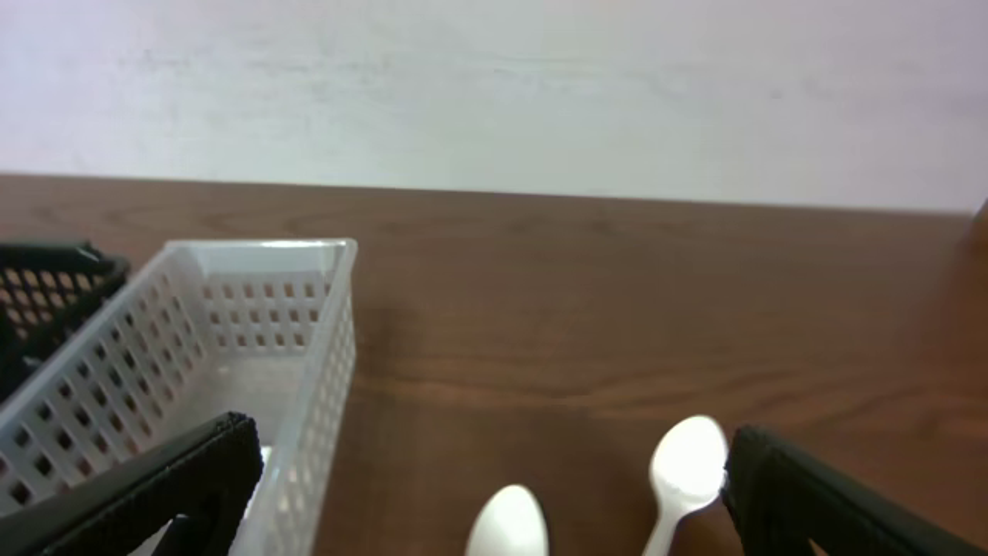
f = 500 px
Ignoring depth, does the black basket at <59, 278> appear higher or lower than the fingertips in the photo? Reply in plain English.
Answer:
In the photo, the black basket at <59, 278> appears higher than the fingertips.
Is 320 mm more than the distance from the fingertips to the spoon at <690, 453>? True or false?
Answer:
True
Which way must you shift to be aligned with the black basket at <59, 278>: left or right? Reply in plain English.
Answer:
Looks like left.
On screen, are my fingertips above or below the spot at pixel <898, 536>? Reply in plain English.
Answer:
The fingertips appear above the spot at pixel <898, 536> in the picture.
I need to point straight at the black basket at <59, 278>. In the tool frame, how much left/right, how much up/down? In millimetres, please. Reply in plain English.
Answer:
It's 277 mm left and 63 mm down in the gripper's frame.
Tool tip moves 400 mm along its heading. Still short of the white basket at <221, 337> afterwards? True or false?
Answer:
False
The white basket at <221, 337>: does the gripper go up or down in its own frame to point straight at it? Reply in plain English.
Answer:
Shift down.
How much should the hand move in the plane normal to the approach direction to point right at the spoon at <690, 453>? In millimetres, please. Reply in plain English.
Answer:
In the tool frame, pointing the fingers straight at the spoon at <690, 453> calls for a shift of 114 mm right and 140 mm down.
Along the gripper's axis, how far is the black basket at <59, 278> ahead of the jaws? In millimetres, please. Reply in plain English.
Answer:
215 mm in the pointing direction.
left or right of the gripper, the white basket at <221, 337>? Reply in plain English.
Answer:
Left for the white basket at <221, 337>.
